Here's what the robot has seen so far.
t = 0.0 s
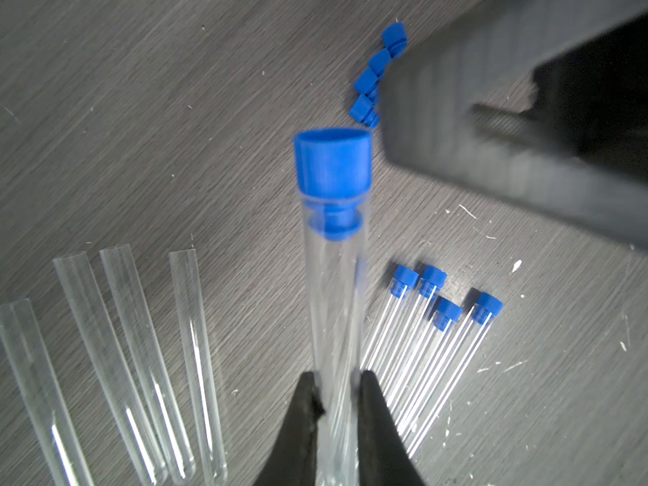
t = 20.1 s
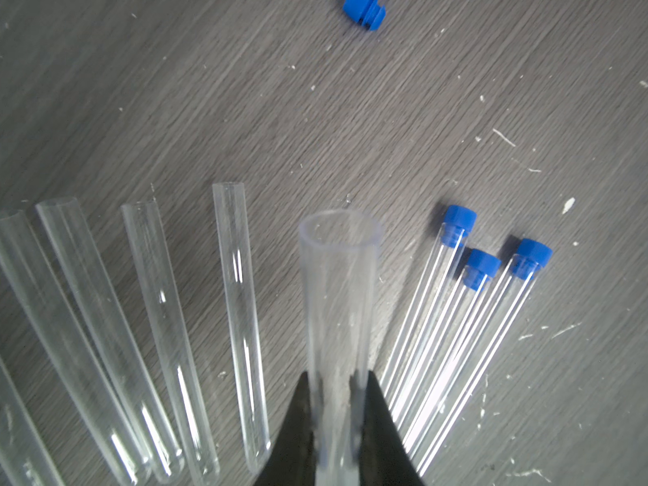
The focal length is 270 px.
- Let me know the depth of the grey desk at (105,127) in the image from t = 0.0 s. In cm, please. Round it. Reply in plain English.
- The distance between the lens and the grey desk at (105,127) in the image from t = 0.0 s is 18 cm.
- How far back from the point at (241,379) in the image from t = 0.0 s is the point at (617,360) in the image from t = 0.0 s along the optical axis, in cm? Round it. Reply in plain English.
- Relative to the camera, the point at (617,360) in the image from t = 0.0 s is deeper than the point at (241,379) in the image from t = 0.0 s by 3 cm.
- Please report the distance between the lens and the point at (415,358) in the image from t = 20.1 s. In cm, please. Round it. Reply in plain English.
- The point at (415,358) in the image from t = 20.1 s appears at a camera distance of 16 cm.
